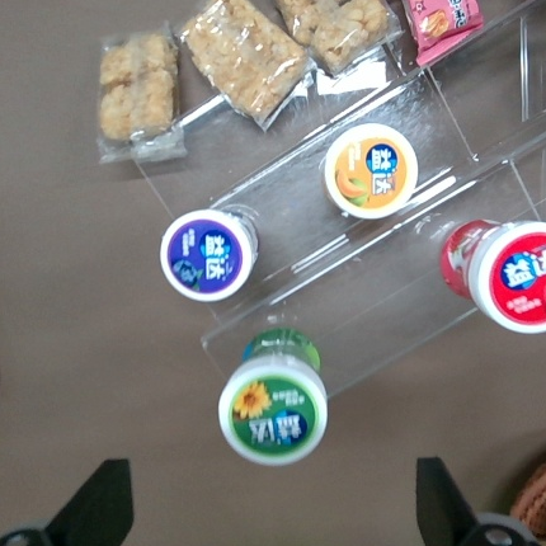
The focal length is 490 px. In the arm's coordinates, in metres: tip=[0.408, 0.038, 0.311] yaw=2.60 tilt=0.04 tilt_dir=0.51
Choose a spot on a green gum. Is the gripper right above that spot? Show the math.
Green gum: at (273, 409)
Where the gripper would land: (294, 373)
Error right in the image ≈ -0.011 m
Error up in the image ≈ -0.017 m
Image right, in the arm's axes = (cos(yaw), sin(yaw)) = (cos(2.60), sin(2.60)) = (-0.857, 0.516)
Image up, in the arm's axes = (-sin(yaw), cos(yaw)) = (-0.516, -0.857)
Move = error right · image right + error up · image up = -0.011 · (-0.857, 0.516) + (-0.017) · (-0.516, -0.857) = (0.018, 0.009) m
New position = tip + move = (0.408, 0.038) + (0.018, 0.009) = (0.426, 0.047) m
Length of the move = √(0.018² + 0.009²) = 0.02012 m
Lined up (within 0.02 m)? 0.02012 ≥ 0.02, so no
